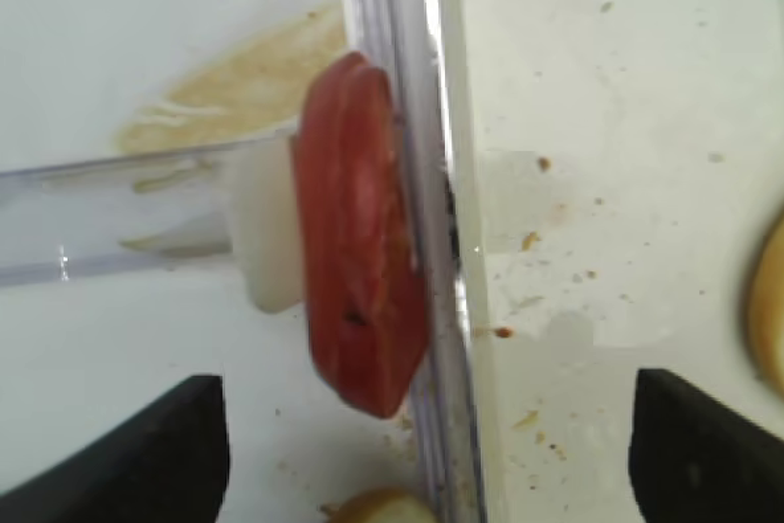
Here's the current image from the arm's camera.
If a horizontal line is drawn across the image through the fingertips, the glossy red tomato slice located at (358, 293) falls above it.
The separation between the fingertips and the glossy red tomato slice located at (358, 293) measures 38 mm.
